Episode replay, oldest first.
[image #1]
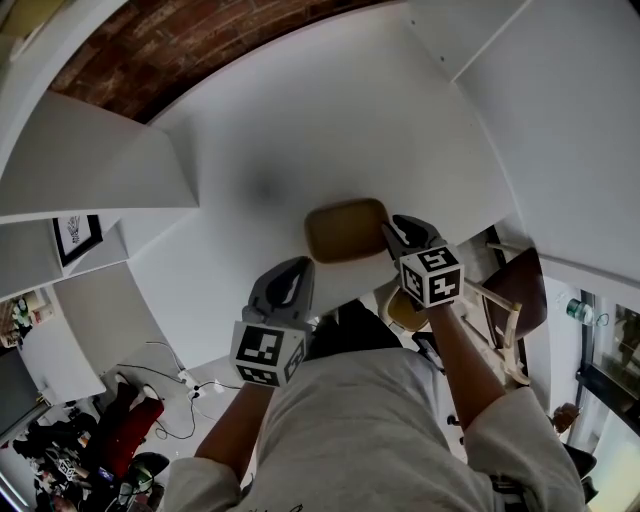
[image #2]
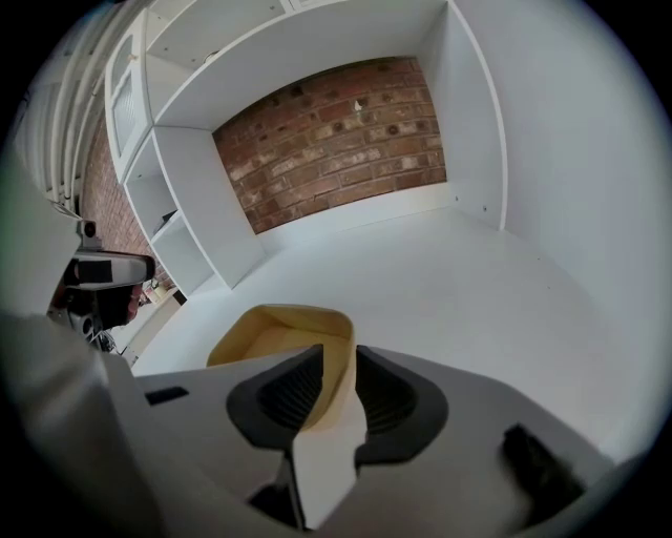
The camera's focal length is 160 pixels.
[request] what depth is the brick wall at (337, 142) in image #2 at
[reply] Around 17.7 inches
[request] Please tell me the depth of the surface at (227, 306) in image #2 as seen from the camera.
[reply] Around 13.0 inches
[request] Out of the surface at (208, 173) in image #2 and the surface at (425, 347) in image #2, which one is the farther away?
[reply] The surface at (208, 173) in image #2
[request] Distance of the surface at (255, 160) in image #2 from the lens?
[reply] Around 19.1 inches
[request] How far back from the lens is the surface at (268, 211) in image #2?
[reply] Around 23.4 inches
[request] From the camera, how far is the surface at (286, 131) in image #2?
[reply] Around 17.0 inches
